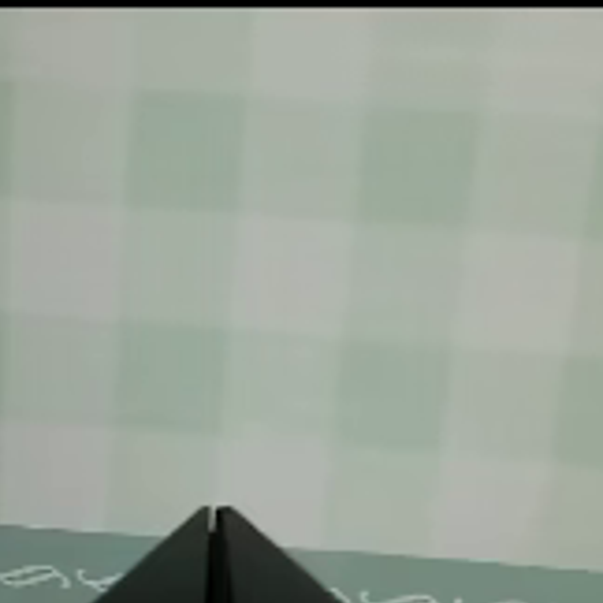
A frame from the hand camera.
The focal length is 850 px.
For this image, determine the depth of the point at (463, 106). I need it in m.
about 0.318 m
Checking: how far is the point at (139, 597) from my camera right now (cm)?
about 13.7 cm
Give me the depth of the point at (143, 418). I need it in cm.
about 31.5 cm
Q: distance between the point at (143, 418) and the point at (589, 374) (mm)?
about 167 mm
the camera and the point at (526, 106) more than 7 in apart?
yes
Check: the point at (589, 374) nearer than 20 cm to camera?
no
